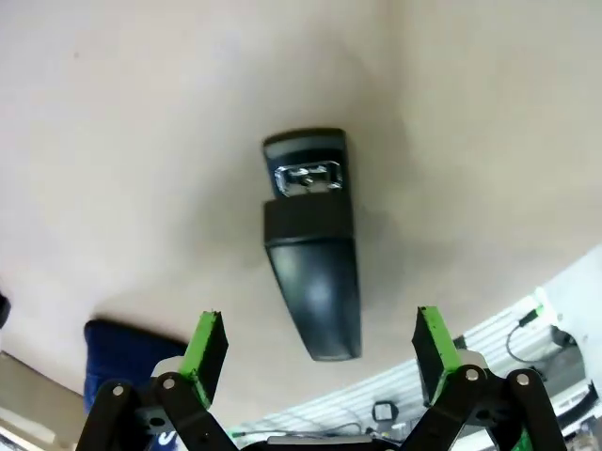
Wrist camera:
Input: What's the straight distance from pixel 145,236 over to pixel 407,49? Measure in millimetres.
Output: 149 mm
Input: Tell me which of pixel 433,99 and pixel 145,236 is more distant from the lens.
Output: pixel 145,236
Input: Report the depth value at pixel 99,157. Measure in millimetres.
Output: 136 mm
